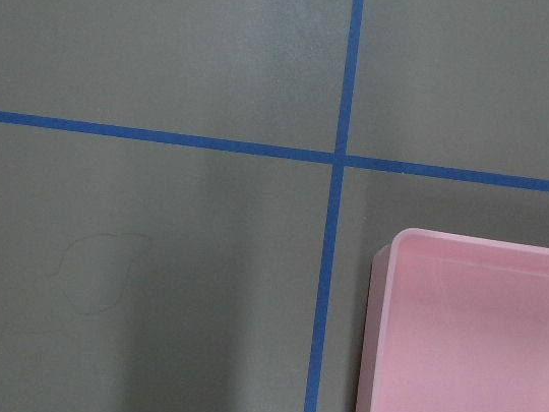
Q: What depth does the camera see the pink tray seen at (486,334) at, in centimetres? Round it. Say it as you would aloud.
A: forty centimetres
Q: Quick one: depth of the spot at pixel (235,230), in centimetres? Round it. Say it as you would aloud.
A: forty-one centimetres
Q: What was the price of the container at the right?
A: The photo cannot show its price.
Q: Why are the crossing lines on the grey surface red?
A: The crossing lines on the grey surface are blue, not red.
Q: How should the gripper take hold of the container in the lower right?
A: Grip it gently by its rim.
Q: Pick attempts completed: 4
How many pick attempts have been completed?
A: A total of 4 pick attempts have been completed.
